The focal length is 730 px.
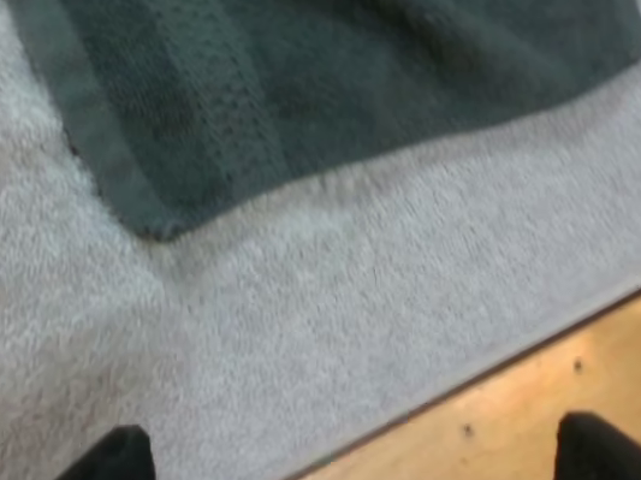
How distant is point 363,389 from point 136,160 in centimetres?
13.0

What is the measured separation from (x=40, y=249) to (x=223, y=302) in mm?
68

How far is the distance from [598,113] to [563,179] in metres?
0.041

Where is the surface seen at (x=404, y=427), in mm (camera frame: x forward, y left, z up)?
(312, -36, -80)

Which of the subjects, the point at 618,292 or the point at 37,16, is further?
the point at 618,292

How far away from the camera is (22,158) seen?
0.255 m

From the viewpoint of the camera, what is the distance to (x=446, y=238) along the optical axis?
32.6 cm

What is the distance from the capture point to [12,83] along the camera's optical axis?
0.256 m

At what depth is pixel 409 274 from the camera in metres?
0.318

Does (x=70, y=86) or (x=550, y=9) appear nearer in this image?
(x=70, y=86)

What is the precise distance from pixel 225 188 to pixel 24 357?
94 mm

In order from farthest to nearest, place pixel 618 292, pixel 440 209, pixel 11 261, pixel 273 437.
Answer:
1. pixel 618 292
2. pixel 440 209
3. pixel 273 437
4. pixel 11 261

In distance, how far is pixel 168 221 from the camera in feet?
0.895

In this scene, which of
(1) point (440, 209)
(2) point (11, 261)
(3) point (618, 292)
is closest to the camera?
(2) point (11, 261)

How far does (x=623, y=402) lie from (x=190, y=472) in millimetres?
217

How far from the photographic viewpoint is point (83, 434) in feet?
0.849

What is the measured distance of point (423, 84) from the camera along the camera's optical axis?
0.323 metres

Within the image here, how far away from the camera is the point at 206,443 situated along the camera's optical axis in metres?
0.277

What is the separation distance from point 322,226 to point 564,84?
14.6 centimetres

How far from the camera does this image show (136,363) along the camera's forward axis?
26.8 cm

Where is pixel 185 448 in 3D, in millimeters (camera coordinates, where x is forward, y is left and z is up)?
(273, 50, -78)

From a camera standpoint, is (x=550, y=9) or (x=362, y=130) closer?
(x=362, y=130)

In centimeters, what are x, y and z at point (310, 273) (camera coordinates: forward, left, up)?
(29.8, 0.4, -1.4)
